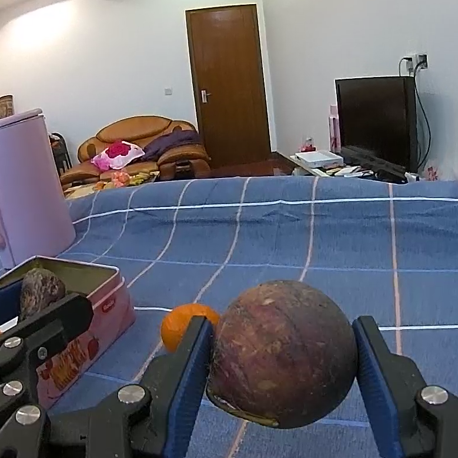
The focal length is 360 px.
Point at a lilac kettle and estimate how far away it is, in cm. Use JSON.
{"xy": [25, 204], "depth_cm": 41.3}
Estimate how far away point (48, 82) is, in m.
3.44
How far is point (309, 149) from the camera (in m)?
2.54
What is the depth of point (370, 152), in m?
1.88
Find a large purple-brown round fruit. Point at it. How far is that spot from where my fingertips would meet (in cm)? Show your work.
Where the fingertips would meet: at (281, 330), depth ≈ 12.9 cm
Large purple-brown round fruit: at (283, 365), depth ≈ 9.2 cm
Ahead = object depth - fingertip depth = 9.2 - 12.9 = -3.7 cm
Right of the fingertips ≈ 0.0 cm
Down from the fingertips ≈ 0.0 cm
Distance = √(ahead² + right² + down²) = √((-3.7)² + 0.0² + 0.0²) = 3.7 cm
